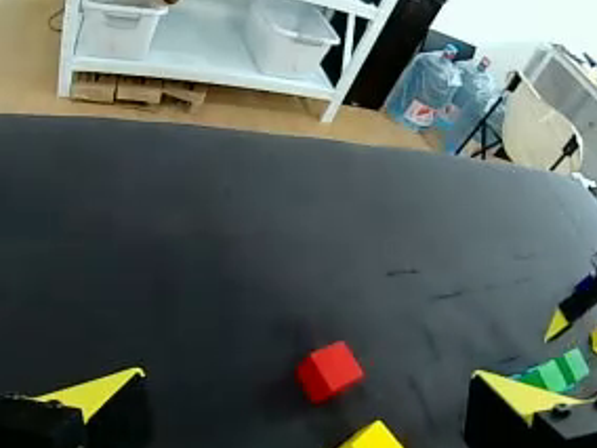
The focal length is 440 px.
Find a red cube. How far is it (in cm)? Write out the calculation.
Location: (331, 369)
Opposite edges: (303, 386), (353, 355)
Apparent size = sqrt((353 - 303)^2 + (386 - 355)^2) = 59 px
True size ≈ 4.0 cm
Distance from the camera = focal length * true size / apparent size = 440 * 4.0 / 59 = 29.8 cm
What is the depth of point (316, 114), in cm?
191.4
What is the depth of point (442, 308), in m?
0.40
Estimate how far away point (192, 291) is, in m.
0.31
